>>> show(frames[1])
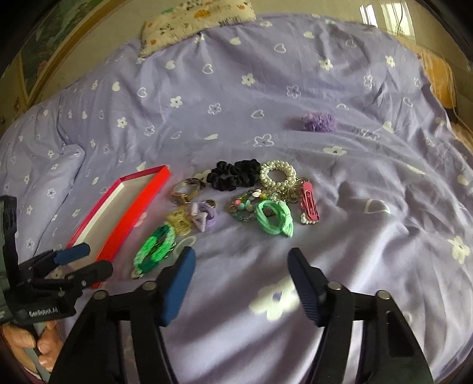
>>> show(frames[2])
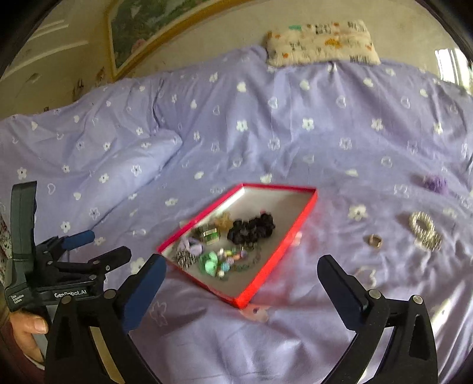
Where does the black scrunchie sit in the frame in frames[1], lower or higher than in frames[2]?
higher
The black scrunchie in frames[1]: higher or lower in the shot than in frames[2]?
higher
